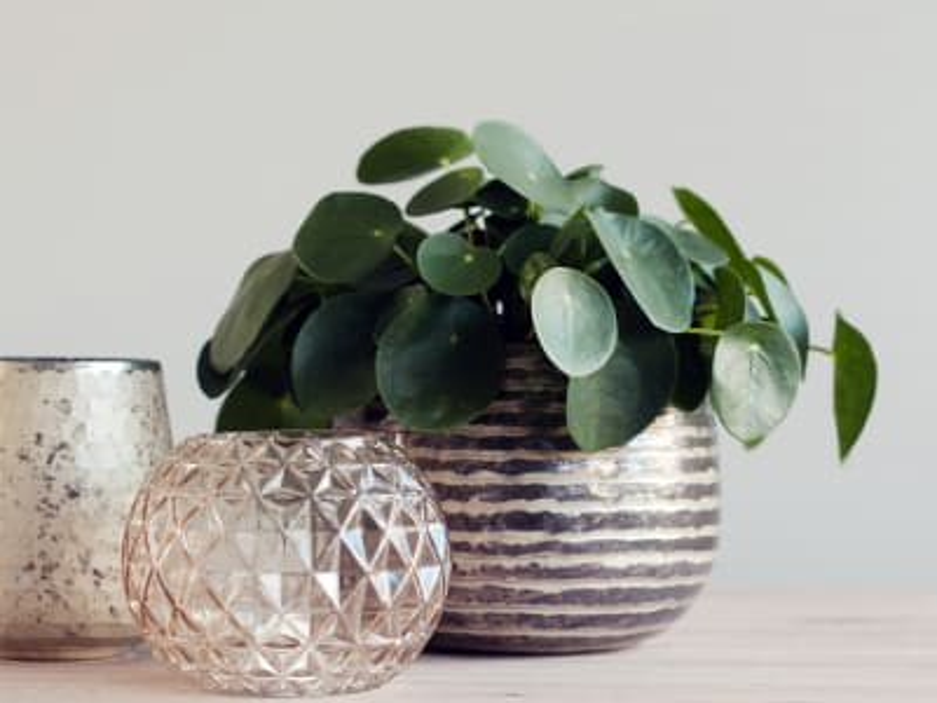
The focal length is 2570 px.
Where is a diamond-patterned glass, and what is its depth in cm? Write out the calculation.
Pixel: (286, 561)
Edge pixels: (125, 558), (448, 565)
Size in pixels = √((448 − 125)² + (565 − 558)²) = 323 px
Physical size ≈ 12.5 cm
Depth = focal length × physical size ÷ size in pixels = 2570 × 12.5 ÷ 323 = 99.5 cm
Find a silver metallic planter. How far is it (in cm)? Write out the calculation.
Pixel: (570, 521)
Edge pixels: (345, 422), (715, 544)
Size in pixels = √((715 − 345)² + (544 − 422)²) = 390 px
Physical size ≈ 16.3 cm
Depth = focal length × physical size ÷ size in pixels = 2570 × 16.3 ÷ 390 = 107.4 cm
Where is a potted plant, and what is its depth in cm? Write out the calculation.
Pixel: (535, 371)
Edge pixels: (263, 258), (844, 455)
Size in pixels = √((844 − 263)² + (455 − 258)²) = 613 px
Physical size ≈ 25.6 cm
Depth = focal length × physical size ÷ size in pixels = 2570 × 25.6 ÷ 613 = 107.3 cm
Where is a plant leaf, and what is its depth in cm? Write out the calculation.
Pixel: (851, 383)
Edge pixels: (844, 460), (851, 324)
Size in pixels = √((851 − 844)² + (460 − 324)²) = 136 px
Physical size ≈ 6.0 cm
Depth = focal length × physical size ÷ size in pixels = 2570 × 6.0 ÷ 136 = 113.4 cm
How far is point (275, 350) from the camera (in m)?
1.15
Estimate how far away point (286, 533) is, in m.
0.99
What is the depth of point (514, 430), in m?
1.07
